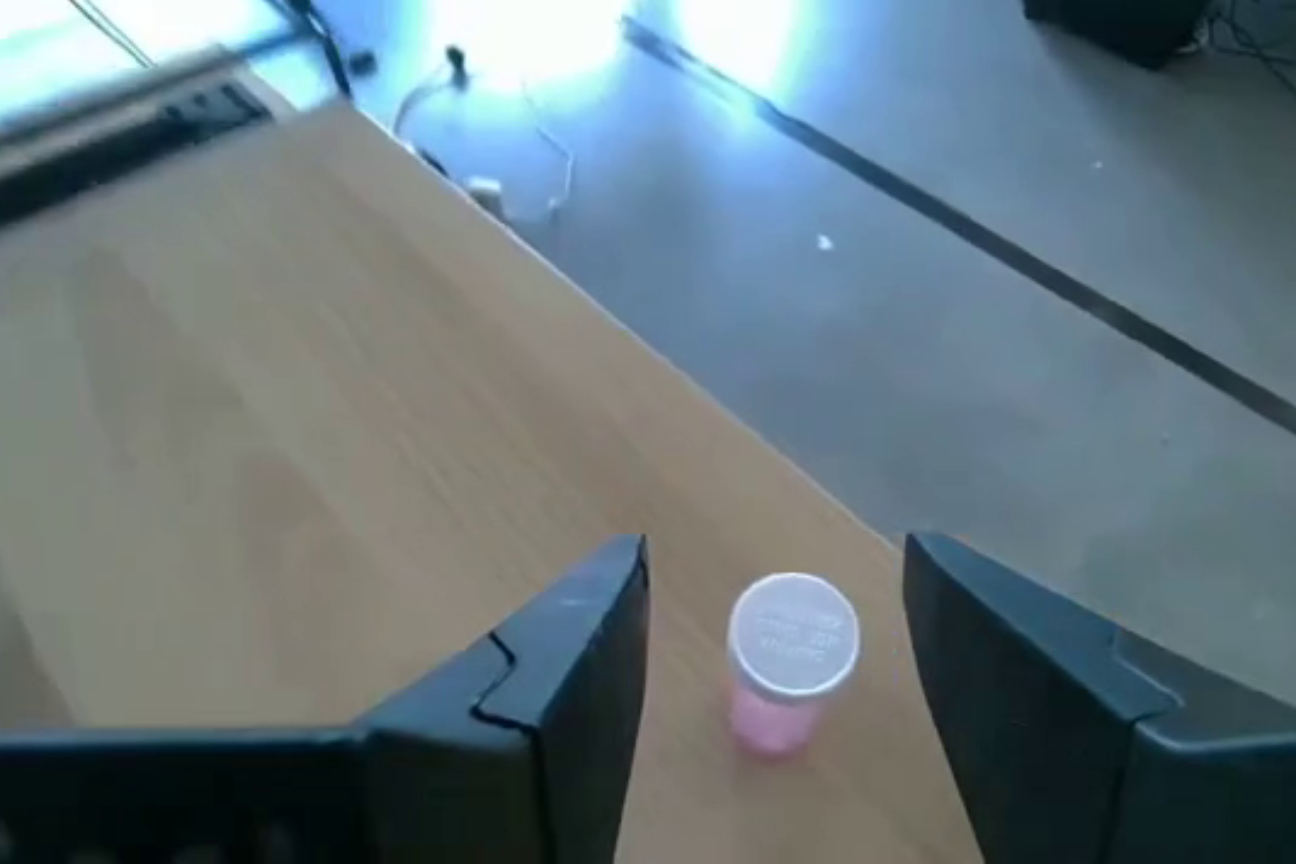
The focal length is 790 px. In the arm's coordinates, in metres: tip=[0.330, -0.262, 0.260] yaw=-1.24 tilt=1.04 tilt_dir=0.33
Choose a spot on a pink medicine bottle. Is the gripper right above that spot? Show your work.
Pink medicine bottle: at (787, 658)
Going straight down, the gripper lands at: (768, 706)
Offset right in the image ≈ 0.004 m
Offset up in the image ≈ 0.008 m
Image right, in the arm's axes = (cos(yaw), sin(yaw)) = (cos(-1.24), sin(-1.24)) = (0.325, -0.946)
Image up, in the arm's axes = (-sin(yaw), cos(yaw)) = (0.946, 0.325)
Move = offset right × image right + offset up × image up = 0.004 × (0.325, -0.946) + 0.008 × (0.946, 0.325) = (0.009, -0.001) m
Goal = tip + move = (0.330, -0.262) + (0.009, -0.001) = (0.339, -0.263) m
Length of the move = √(0.009² + (-0.001)²) = 0.009 m
Lined up (within 0.02 m)? 0.009 < 0.02, so yes
